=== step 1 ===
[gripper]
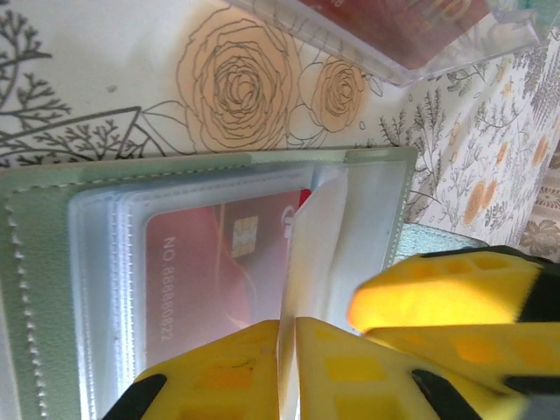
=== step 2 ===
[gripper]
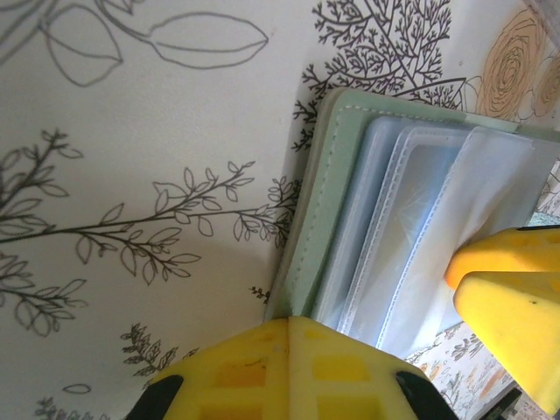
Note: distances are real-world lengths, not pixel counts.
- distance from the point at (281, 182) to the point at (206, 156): 2 centimeters
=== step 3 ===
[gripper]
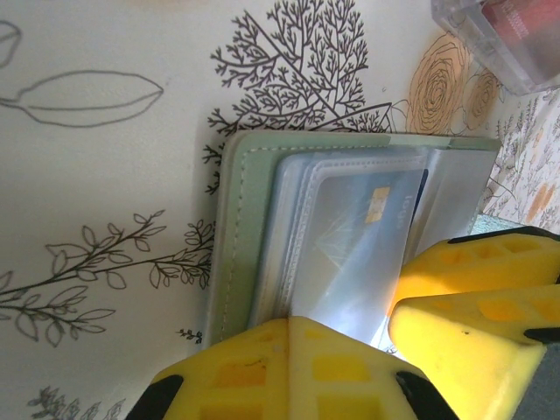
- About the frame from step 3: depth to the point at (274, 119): 8 centimeters
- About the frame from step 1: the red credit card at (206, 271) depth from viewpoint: 8 centimeters
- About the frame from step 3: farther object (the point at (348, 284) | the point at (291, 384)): The point at (348, 284)
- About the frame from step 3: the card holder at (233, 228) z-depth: 7 centimeters
